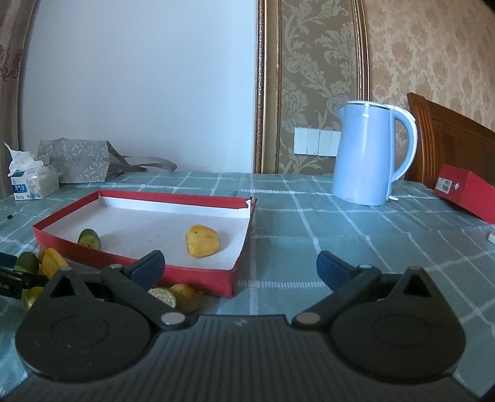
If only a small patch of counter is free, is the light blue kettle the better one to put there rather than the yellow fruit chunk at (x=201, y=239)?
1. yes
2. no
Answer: 2. no
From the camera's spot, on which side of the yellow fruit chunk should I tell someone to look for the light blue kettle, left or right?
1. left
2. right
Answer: 2. right
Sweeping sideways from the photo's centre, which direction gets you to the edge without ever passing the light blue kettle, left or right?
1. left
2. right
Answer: 1. left
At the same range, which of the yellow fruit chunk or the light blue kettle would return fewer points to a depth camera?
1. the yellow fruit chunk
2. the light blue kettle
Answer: 1. the yellow fruit chunk
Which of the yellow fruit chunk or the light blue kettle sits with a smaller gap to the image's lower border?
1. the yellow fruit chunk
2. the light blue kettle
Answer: 1. the yellow fruit chunk
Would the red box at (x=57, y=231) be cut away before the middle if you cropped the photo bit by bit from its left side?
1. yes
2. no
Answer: 1. yes
